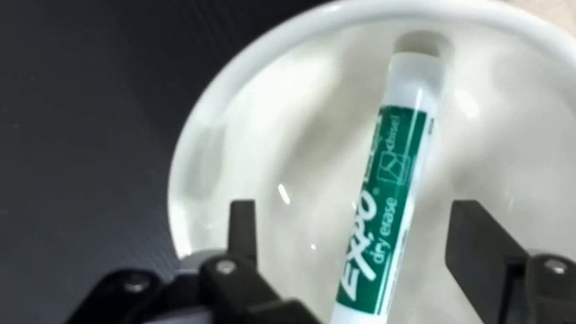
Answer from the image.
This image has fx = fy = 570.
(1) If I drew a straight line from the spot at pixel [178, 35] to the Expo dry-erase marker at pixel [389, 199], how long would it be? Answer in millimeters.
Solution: 93
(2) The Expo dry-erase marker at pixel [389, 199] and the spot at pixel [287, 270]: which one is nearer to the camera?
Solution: Expo dry-erase marker at pixel [389, 199]
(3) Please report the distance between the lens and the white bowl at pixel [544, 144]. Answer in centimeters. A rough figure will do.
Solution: 18
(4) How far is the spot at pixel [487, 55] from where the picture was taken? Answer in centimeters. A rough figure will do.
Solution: 18
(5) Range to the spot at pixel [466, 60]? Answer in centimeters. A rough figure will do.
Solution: 18
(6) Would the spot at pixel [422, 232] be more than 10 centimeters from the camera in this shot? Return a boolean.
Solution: true
